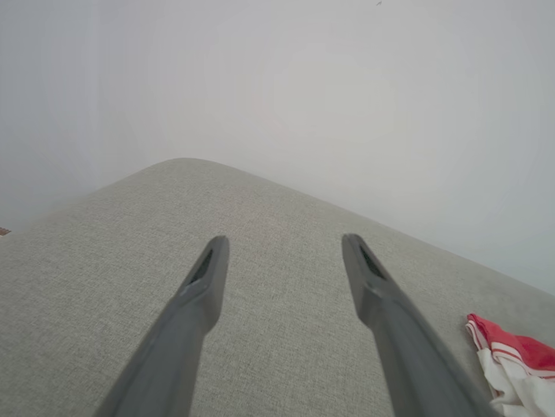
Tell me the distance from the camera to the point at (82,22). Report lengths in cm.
55.2cm

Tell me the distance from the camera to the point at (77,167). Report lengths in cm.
74.4cm

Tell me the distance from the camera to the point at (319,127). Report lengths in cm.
59.8cm

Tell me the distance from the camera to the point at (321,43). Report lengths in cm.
52.0cm

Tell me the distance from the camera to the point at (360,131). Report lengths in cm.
58.5cm

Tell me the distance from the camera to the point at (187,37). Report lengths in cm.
56.6cm

